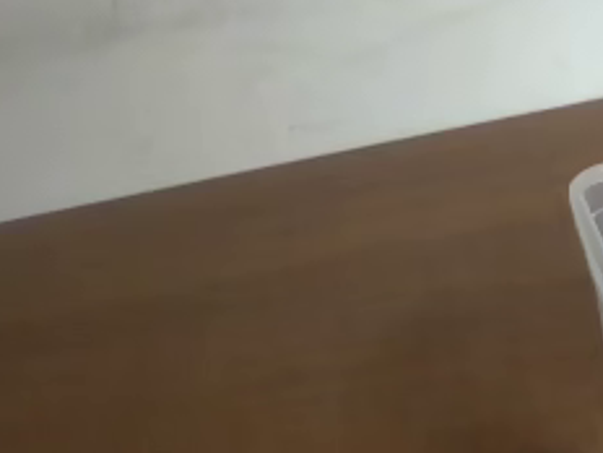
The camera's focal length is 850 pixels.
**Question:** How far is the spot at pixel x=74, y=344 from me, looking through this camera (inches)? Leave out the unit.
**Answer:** 19

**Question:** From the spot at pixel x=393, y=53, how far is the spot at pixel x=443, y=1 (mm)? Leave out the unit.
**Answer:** 50

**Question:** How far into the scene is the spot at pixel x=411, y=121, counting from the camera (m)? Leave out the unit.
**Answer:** 0.62

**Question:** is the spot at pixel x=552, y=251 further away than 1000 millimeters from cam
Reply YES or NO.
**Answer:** NO

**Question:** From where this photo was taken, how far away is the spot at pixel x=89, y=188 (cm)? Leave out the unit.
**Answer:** 66

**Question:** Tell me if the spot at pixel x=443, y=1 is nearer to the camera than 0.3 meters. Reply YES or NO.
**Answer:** NO

